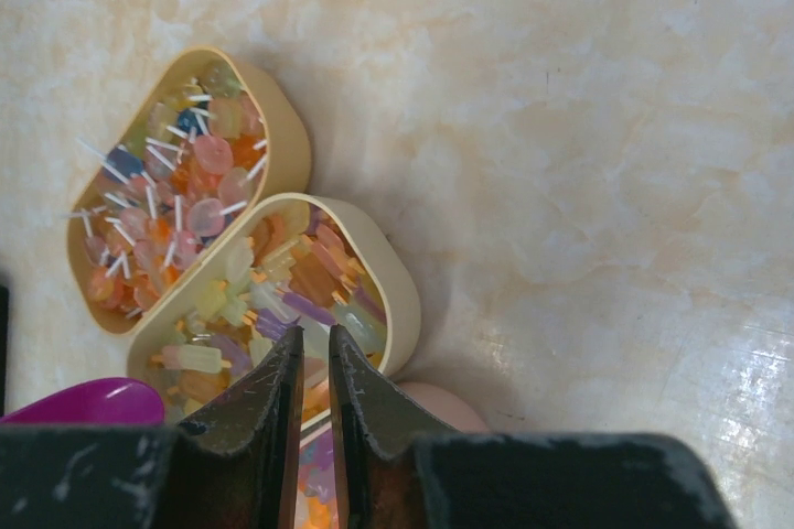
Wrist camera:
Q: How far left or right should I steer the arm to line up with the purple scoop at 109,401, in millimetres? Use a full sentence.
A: The left/right gap between the gripper fingers and the purple scoop at 109,401 measures 127 millimetres left.
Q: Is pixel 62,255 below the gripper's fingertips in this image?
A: No.
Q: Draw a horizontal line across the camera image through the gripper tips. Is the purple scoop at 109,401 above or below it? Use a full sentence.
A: In the camera image, the purple scoop at 109,401 is below the gripper tips.
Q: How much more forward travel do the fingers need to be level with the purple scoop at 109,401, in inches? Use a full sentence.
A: The axial distance from the jaws to the purple scoop at 109,401 is 1.6 inches.
